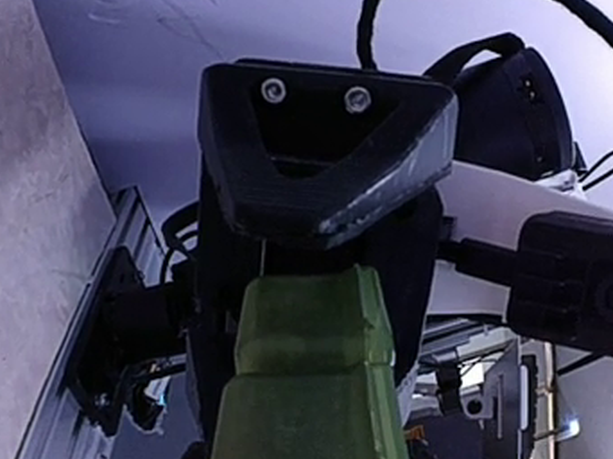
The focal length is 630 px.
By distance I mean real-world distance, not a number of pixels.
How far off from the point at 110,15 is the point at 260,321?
1.955 feet

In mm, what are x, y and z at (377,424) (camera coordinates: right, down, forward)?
(9, 24, 77)

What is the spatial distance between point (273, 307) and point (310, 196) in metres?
0.030

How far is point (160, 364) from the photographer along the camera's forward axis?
23.24 inches

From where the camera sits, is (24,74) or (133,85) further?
(133,85)

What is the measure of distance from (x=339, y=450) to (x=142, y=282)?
57.2 centimetres

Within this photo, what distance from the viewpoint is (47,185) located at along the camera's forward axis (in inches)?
18.91

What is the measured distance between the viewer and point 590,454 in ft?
16.723

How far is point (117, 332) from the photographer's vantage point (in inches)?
19.89

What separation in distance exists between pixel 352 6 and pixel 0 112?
36.7 cm

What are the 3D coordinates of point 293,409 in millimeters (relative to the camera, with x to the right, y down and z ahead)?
(-2, 23, 80)

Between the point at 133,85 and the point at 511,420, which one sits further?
the point at 511,420

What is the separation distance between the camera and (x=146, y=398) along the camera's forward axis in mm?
558

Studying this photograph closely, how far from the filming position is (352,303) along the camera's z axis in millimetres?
100

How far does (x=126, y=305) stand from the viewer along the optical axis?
516mm

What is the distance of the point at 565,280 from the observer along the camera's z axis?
0.649 ft

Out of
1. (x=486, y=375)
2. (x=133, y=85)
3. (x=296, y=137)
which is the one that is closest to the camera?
(x=296, y=137)

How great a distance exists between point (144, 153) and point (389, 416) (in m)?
0.641

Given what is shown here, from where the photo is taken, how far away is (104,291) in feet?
1.742

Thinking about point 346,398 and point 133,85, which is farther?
point 133,85

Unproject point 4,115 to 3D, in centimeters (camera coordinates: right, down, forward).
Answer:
(-22.6, -8.1, 43.1)

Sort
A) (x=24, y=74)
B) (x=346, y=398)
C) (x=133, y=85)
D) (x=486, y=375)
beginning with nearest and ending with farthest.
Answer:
(x=346, y=398)
(x=24, y=74)
(x=133, y=85)
(x=486, y=375)

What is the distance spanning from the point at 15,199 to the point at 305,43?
13.62 inches
